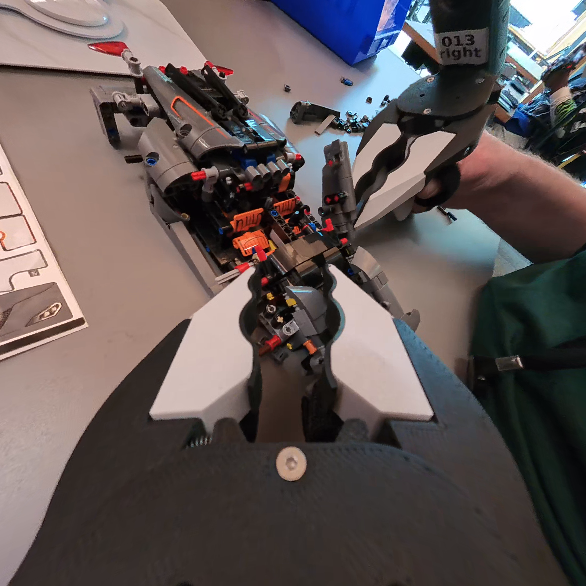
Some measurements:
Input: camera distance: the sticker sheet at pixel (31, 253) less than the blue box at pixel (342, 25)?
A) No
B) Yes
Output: B
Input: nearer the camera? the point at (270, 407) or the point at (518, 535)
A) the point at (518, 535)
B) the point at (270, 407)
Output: A
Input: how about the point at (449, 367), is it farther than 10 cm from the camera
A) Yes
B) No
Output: A
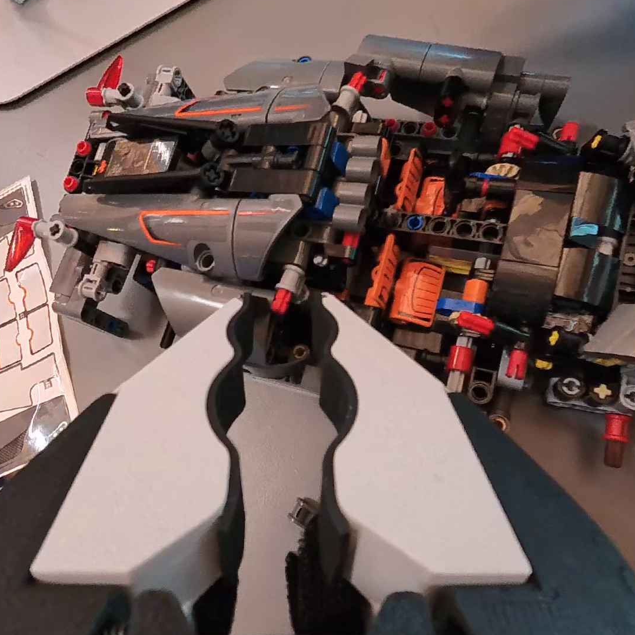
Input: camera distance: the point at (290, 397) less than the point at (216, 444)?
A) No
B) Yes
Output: A
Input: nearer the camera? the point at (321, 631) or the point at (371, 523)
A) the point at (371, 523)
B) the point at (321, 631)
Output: A
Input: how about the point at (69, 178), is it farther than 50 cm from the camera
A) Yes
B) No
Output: B
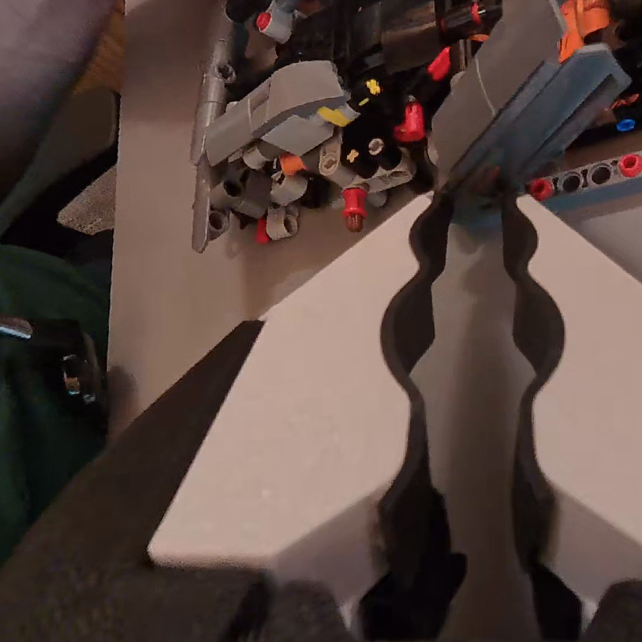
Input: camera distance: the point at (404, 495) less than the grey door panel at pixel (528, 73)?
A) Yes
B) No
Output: A
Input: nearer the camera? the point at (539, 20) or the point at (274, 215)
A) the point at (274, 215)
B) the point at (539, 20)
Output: B
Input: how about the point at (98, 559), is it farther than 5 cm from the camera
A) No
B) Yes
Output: B
